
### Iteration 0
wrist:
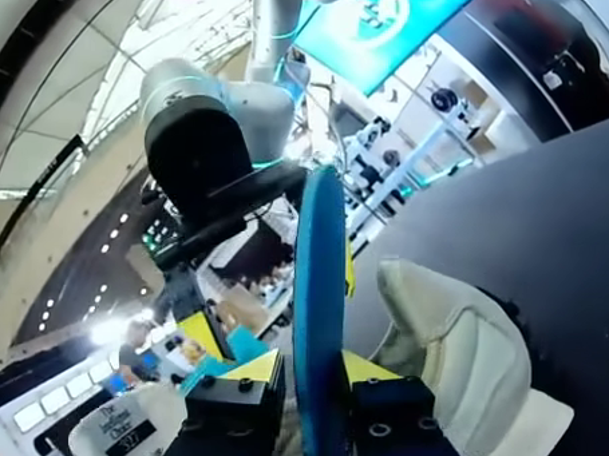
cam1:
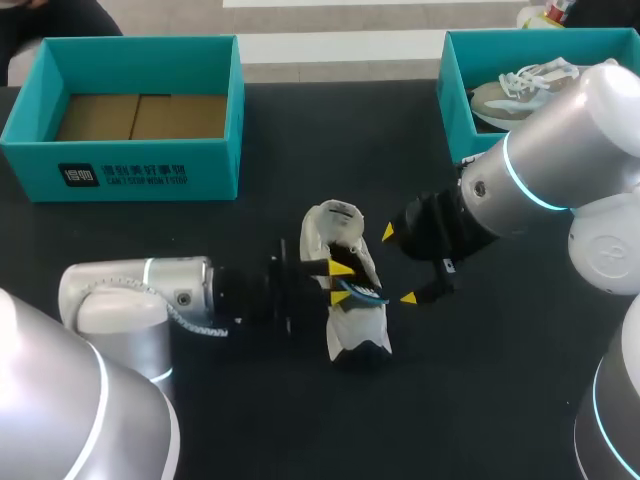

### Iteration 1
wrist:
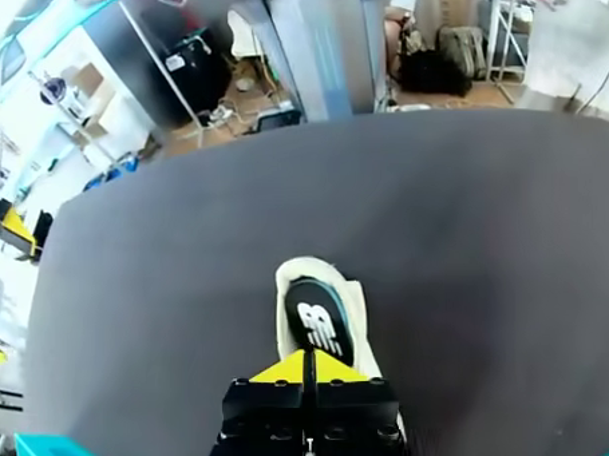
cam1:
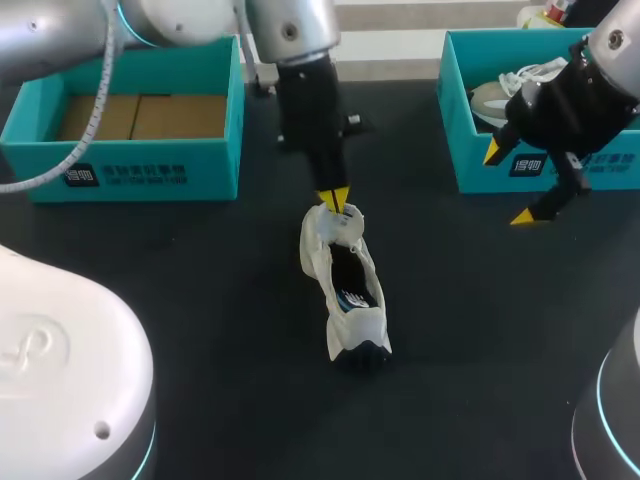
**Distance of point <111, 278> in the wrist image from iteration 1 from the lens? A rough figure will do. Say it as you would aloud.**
Forty-six centimetres

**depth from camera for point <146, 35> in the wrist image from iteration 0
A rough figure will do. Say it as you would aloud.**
Three hundred eighty-five centimetres

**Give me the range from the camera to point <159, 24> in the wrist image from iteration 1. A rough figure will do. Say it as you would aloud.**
One hundred thirty-nine centimetres

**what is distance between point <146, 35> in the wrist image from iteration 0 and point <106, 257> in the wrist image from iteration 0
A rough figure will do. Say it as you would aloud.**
Five hundred twenty-three centimetres

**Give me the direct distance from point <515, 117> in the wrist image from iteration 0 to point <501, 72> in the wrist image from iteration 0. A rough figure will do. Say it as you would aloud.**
Thirty-one centimetres

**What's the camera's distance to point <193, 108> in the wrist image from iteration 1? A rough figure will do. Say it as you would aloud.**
One hundred eighty-seven centimetres

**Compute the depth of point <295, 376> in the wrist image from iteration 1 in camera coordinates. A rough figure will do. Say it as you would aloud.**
Nine centimetres

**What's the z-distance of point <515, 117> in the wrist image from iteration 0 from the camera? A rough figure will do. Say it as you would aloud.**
One hundred thirty-five centimetres

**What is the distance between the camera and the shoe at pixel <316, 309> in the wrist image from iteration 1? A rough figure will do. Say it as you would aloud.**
Twenty-five centimetres

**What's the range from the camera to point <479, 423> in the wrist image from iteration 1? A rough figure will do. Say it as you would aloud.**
Twenty-two centimetres

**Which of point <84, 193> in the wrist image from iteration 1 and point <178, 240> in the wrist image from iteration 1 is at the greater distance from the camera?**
Point <84, 193> in the wrist image from iteration 1

